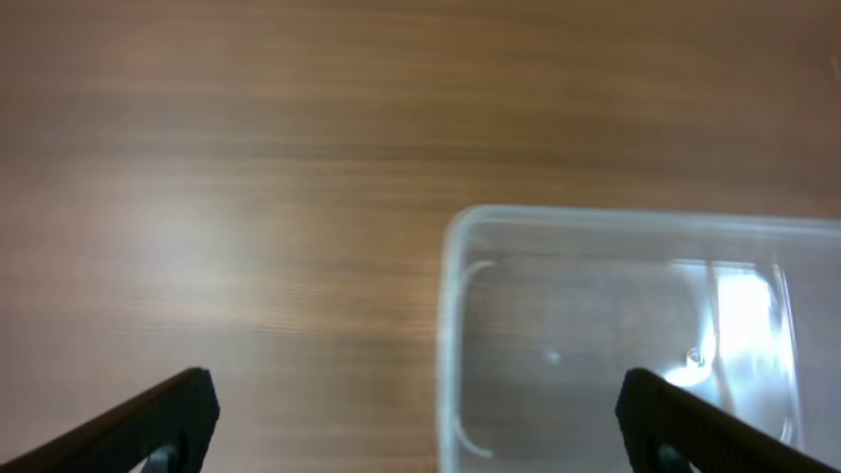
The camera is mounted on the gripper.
Q: Looking at the image, is the container seen at column 591, row 293 situated on the gripper's left or right? Reply in plain English.
A: Easy: right.
Q: If the gripper moves 50 cm in the direction it points, is it still short of the container seen at column 591, row 293, or not? True or false?
A: False.
